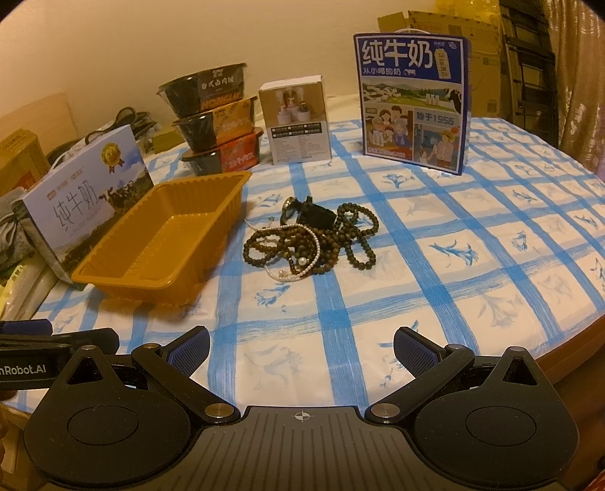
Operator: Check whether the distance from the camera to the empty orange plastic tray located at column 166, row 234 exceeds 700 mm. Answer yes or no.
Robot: No
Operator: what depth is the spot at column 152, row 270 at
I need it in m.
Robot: It's 0.39 m away.
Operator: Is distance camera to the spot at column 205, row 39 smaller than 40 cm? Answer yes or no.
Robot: No
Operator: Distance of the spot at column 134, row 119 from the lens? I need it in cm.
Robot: I'd estimate 101 cm.
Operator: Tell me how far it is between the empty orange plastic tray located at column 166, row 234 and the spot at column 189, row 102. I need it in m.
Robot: approx 0.27 m
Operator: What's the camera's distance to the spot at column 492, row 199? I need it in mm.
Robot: It's roughly 396 mm from the lens.
